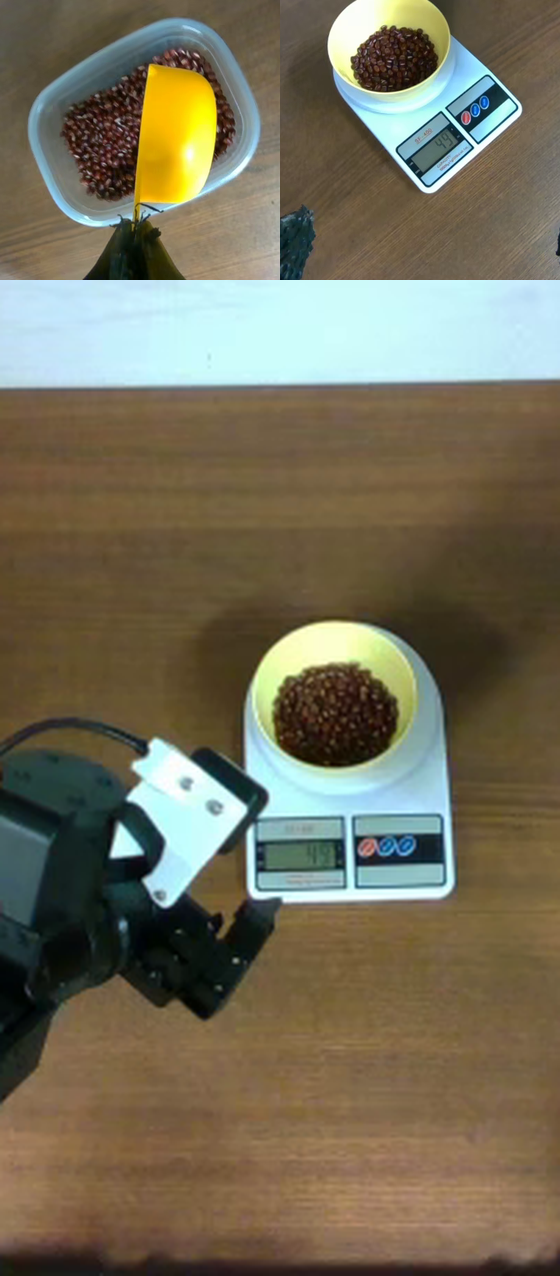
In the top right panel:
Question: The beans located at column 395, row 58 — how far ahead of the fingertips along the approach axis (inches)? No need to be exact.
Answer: 9 inches

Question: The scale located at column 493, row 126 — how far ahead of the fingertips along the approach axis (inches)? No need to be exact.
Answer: 8 inches

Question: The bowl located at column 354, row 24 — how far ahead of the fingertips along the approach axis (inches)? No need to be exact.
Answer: 9 inches

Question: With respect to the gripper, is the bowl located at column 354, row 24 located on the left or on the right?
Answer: left

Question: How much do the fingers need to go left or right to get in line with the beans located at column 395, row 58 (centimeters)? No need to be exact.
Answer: left by 5 centimeters

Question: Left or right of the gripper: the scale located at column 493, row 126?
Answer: right

